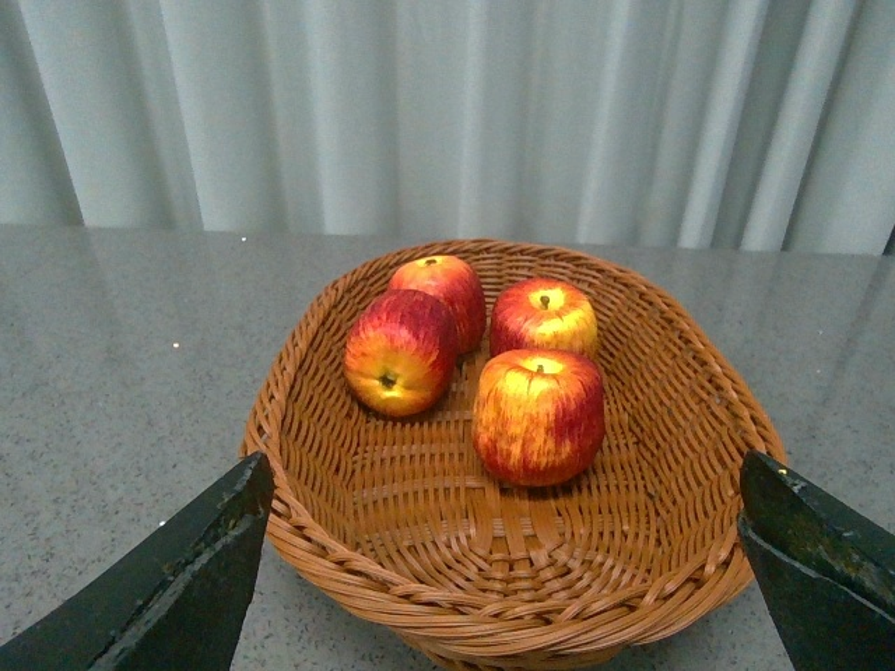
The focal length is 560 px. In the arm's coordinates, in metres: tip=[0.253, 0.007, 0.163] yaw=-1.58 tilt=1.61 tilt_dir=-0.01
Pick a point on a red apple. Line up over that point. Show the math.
Red apple: pixel (541, 313)
Going straight down, the gripper lands: below the picture
Offset right in the picture ≈ 0.052 m
Offset up in the picture ≈ 0.229 m
Picture right, in the arm's axes = (cos(yaw), sin(yaw)) = (cos(-1.58), sin(-1.58)) = (-0.009, -1.000)
Picture up, in the arm's axes = (-sin(yaw), cos(yaw)) = (1.000, -0.009)
Move = offset right × picture right + offset up × picture up = 0.052 × (-0.009, -1.000) + 0.229 × (1.000, -0.009) = (0.229, -0.054) m
Target = tip + move = (0.253, 0.007) + (0.229, -0.054) = (0.482, -0.047) m
Length of the move = √(0.229² + (-0.054)²) = 0.235 m
Lined up already (within 0.02 m)? 0.235 ≥ 0.02, so no
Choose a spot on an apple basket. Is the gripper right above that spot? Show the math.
Apple basket: pixel (492, 573)
Going straight down, the gripper lands: below the picture
Offset right in the picture ≈ 0.015 m
Offset up in the picture ≈ 0.091 m
Picture right, in the arm's axes = (cos(yaw), sin(yaw)) = (cos(-1.58), sin(-1.58)) = (-0.009, -1.000)
Picture up, in the arm's axes = (-sin(yaw), cos(yaw)) = (1.000, -0.009)
Move = offset right × picture right + offset up × picture up = 0.015 × (-0.009, -1.000) + 0.091 × (1.000, -0.009) = (0.091, -0.016) m
Target = tip + move = (0.253, 0.007) + (0.091, -0.016) = (0.344, -0.009) m
Length of the move = √(0.091² + (-0.016)²) = 0.092 m
Lined up (within 0.02 m)? 0.092 ≥ 0.02, so no
